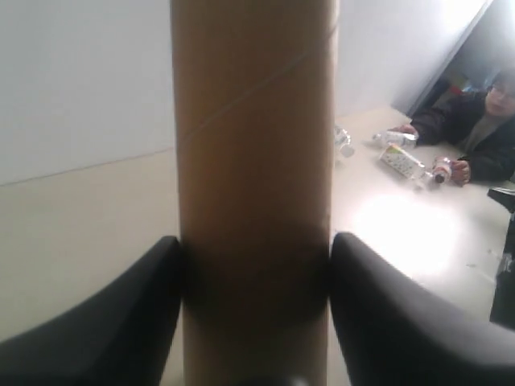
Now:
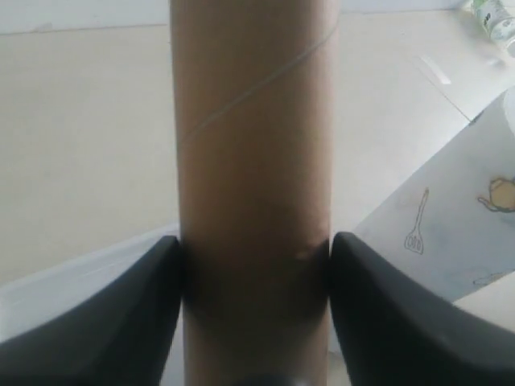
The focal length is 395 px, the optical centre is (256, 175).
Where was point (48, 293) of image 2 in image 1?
out of view
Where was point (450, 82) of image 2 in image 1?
hidden
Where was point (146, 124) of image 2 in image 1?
[45, 265]
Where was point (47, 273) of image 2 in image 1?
out of view
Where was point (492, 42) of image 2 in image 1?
hidden
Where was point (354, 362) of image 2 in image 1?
on the gripper
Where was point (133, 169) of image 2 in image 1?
[35, 306]
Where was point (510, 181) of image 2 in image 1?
hidden
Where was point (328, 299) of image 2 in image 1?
on the gripper
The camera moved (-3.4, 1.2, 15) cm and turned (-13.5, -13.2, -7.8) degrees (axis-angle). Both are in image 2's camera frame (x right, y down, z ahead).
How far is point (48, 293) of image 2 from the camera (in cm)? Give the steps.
Match in image 1: out of view, so can't triangulate
Estimated depth ≈ 29.7 cm
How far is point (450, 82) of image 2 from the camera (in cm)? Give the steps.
Match in image 1: hidden, so can't triangulate
Estimated depth ≈ 72.1 cm
